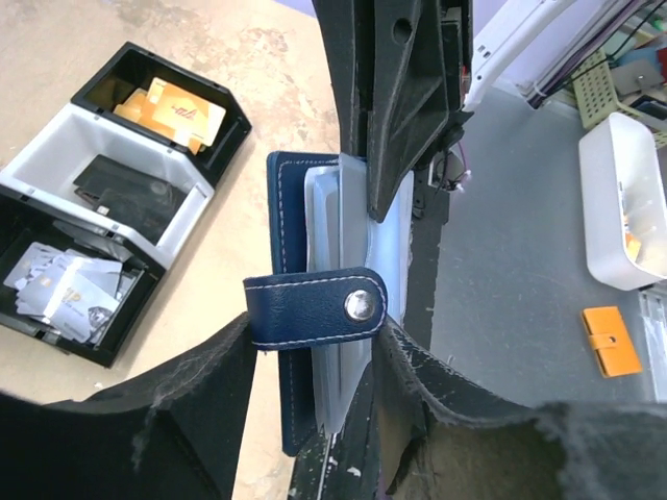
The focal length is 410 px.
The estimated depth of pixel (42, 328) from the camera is 0.36 m.
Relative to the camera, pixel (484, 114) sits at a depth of 0.78 m.
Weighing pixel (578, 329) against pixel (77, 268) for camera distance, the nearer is pixel (77, 268).
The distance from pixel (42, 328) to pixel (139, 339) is 0.11 m.
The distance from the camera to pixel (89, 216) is 0.42 m.
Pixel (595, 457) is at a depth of 0.03 m.
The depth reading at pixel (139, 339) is 0.46 m.
